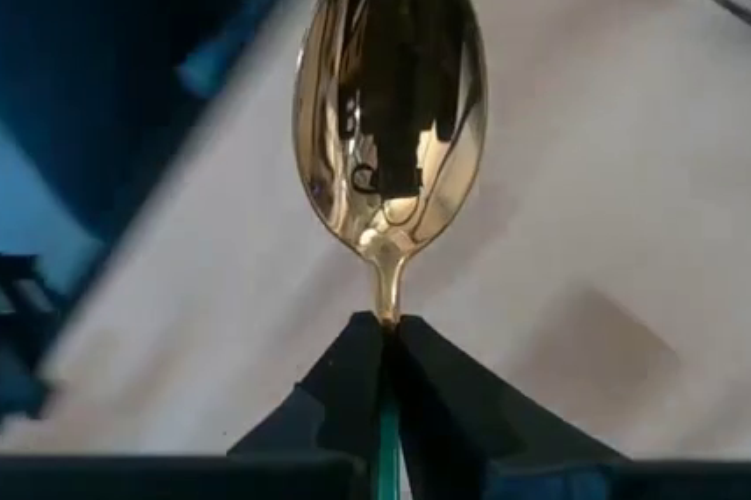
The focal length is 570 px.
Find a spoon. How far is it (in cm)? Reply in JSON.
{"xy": [392, 76], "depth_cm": 10.6}
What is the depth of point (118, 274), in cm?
31.7
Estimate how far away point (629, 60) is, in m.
0.218
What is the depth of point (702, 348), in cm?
20.3
